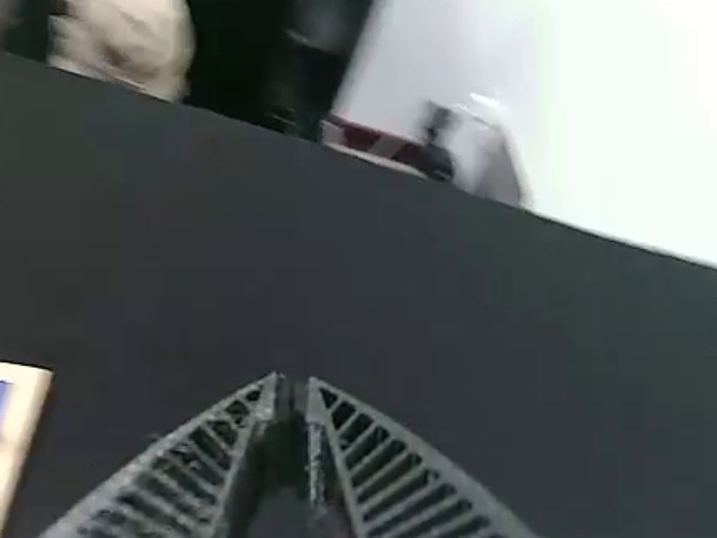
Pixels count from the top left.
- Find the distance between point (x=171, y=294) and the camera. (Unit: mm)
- 383 mm
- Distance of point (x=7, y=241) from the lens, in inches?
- 14.9 in
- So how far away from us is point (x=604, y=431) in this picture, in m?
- 0.402 m
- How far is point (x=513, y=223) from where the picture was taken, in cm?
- 52.4 cm
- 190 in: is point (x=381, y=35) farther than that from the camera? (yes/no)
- No
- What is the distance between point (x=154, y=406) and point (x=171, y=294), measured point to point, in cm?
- 7.0 cm
